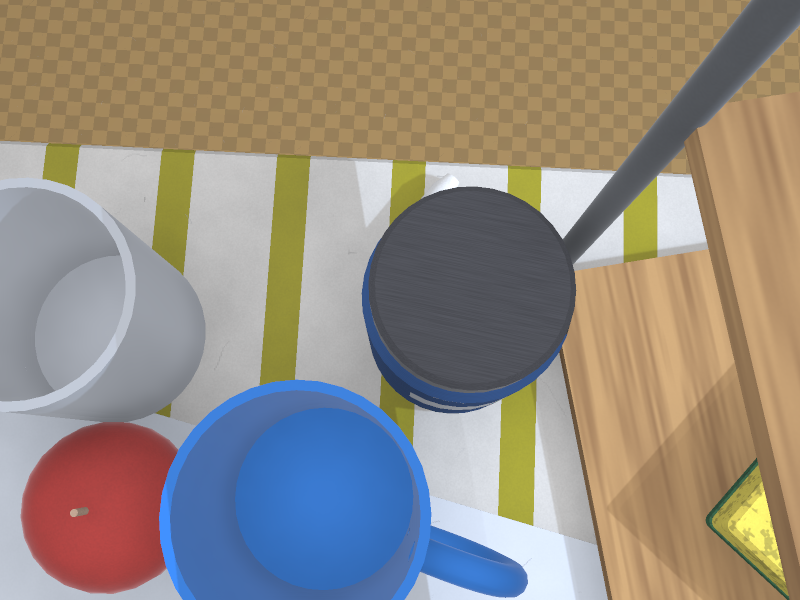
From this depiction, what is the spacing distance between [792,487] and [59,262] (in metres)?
0.28

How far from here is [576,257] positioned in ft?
0.99

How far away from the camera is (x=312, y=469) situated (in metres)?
0.34

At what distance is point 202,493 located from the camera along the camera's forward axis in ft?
0.93

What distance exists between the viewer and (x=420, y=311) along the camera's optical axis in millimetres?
257

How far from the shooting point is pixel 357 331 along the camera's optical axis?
1.174 feet

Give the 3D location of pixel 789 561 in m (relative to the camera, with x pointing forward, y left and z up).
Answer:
(0.170, -0.076, -0.051)

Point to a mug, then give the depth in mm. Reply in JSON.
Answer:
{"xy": [310, 505], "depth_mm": 341}

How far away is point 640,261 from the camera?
35.4 centimetres

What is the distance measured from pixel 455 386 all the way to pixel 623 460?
0.12 metres

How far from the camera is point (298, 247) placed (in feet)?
1.19

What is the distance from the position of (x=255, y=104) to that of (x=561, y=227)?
1.07 metres

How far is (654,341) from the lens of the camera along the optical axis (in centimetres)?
34.8

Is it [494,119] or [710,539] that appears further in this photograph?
[494,119]

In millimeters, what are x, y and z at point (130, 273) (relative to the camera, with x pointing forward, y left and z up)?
(261, 80, 8)

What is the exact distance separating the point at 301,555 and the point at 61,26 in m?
1.27

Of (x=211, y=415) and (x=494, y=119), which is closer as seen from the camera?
(x=211, y=415)

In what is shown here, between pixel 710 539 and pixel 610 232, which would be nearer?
pixel 710 539
